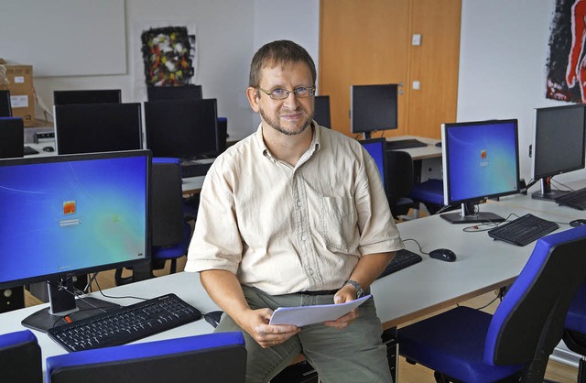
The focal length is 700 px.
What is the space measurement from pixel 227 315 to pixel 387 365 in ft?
1.62

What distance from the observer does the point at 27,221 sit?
6.64 feet

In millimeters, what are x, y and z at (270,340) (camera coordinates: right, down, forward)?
(-60, 400, 1881)

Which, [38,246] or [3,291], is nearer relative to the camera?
[38,246]

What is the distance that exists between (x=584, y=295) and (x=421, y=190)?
2448 mm

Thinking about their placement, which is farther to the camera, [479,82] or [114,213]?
[479,82]

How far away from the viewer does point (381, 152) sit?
10.5ft

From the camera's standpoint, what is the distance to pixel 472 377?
7.48ft

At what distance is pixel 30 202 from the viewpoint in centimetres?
202

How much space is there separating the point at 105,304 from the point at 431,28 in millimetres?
5183

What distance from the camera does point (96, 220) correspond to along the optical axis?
7.07 ft

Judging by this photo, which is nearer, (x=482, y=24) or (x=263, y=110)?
(x=263, y=110)

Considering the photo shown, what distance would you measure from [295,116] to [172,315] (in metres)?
0.71

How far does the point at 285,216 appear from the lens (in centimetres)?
212

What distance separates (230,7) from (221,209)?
21.5ft

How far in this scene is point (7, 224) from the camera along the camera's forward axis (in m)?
2.00

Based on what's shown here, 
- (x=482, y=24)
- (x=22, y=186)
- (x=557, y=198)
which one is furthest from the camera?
(x=482, y=24)

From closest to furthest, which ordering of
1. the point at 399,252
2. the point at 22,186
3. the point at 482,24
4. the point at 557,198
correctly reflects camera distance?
the point at 22,186 < the point at 399,252 < the point at 557,198 < the point at 482,24

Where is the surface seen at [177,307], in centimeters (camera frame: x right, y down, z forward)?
(-36, 36, 220)

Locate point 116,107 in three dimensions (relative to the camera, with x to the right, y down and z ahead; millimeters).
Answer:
(-1087, -517, 4316)

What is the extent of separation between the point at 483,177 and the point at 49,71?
486 centimetres

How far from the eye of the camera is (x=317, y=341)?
2.08 m

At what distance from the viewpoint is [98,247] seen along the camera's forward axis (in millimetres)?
2166
